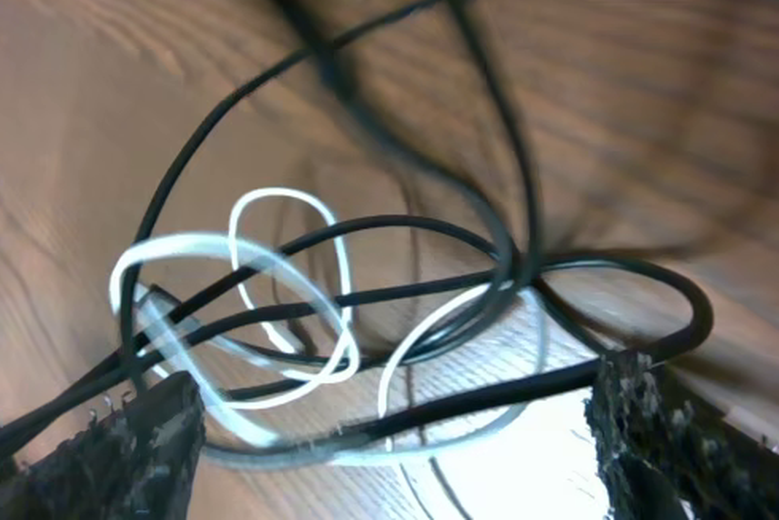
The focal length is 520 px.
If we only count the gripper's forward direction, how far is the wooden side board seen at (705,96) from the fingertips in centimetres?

9.0 cm

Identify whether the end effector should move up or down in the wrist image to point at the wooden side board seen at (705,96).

up

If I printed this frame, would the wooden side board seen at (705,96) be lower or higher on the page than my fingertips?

higher

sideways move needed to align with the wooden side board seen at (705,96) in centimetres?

right by 10.0 cm

